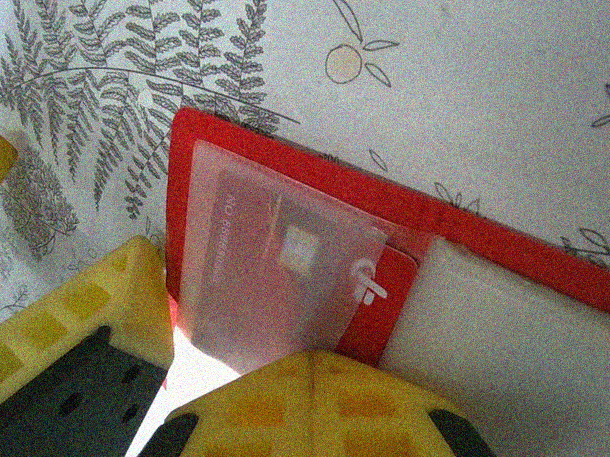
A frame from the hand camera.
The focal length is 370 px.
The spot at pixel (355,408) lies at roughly 0.073 m from the camera.
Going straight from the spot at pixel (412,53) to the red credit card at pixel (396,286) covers 0.046 m.
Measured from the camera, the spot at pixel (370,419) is 0.061 m away.
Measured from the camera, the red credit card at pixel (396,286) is 0.078 m away.
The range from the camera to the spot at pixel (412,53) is 0.070 m.
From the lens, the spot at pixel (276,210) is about 0.090 m away.
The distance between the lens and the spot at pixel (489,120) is 0.066 m.
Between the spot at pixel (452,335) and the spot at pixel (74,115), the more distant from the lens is the spot at pixel (74,115).
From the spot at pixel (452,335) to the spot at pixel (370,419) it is 0.022 m.
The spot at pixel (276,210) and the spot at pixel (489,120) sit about 0.049 m from each other.
